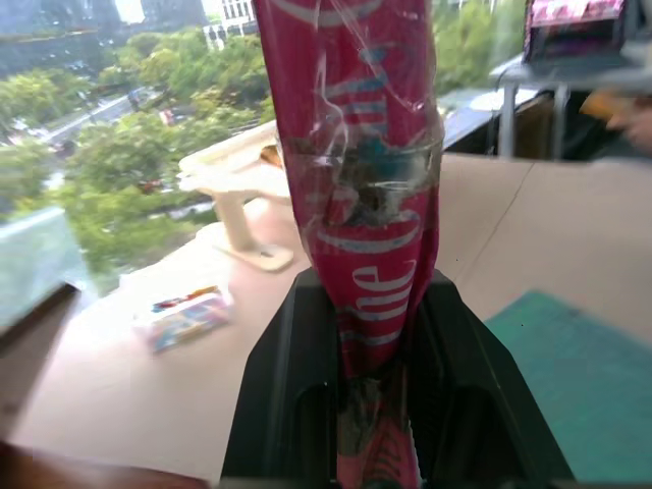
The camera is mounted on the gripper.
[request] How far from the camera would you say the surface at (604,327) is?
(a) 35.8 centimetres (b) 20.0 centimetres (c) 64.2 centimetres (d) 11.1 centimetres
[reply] a
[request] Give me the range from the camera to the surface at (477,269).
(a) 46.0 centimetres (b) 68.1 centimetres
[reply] a
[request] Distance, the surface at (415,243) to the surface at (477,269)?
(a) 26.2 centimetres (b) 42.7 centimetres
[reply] b
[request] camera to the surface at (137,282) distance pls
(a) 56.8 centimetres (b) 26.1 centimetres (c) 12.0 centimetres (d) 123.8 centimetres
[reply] a
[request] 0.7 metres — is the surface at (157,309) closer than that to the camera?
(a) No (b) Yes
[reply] b
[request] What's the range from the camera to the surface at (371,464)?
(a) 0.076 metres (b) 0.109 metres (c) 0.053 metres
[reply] a
